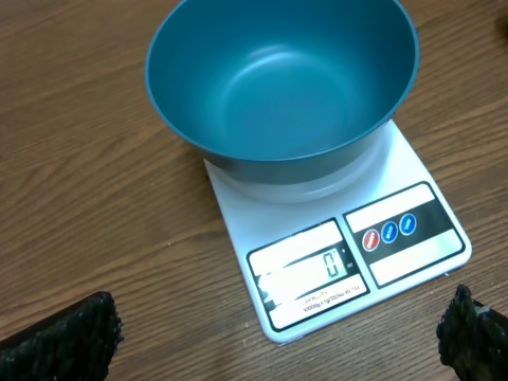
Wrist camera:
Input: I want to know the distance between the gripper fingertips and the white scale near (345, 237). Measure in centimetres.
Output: around 14.7 centimetres
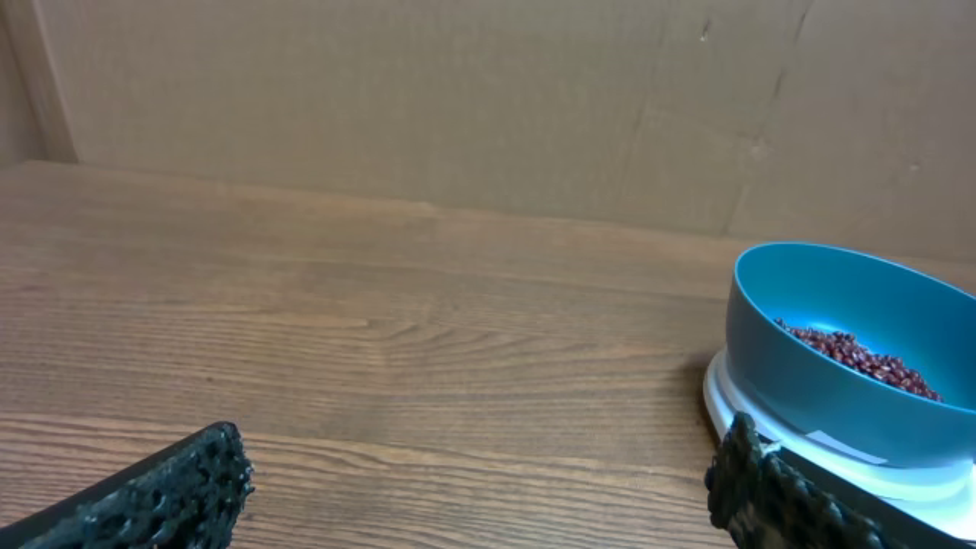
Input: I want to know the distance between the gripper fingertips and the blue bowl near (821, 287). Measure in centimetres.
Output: around 36.6 centimetres
